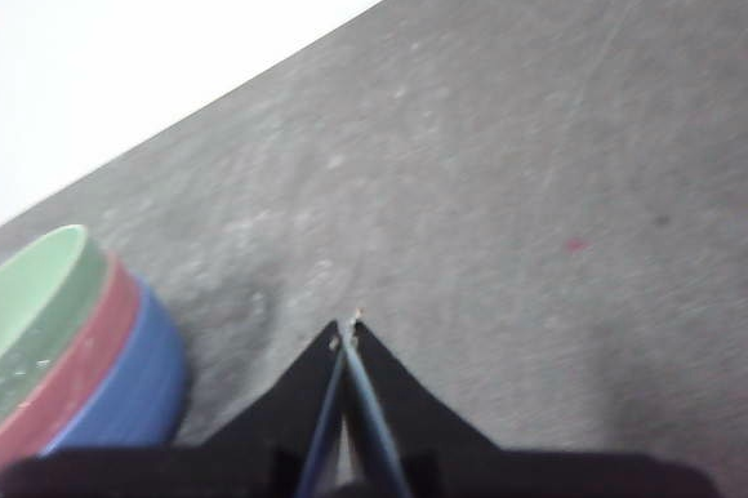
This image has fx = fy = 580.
Operator: With 12 o'clock as straight ahead, which is closer to the direction of the blue bowl at [133, 410] for a viewer at the camera looking where it looks: 9 o'clock or 3 o'clock?
A: 9 o'clock B: 3 o'clock
Robot: A
Operator: Does the red bowl at [75, 376] lie within pixel columns 0 to width / 2?
A: yes B: no
Robot: A
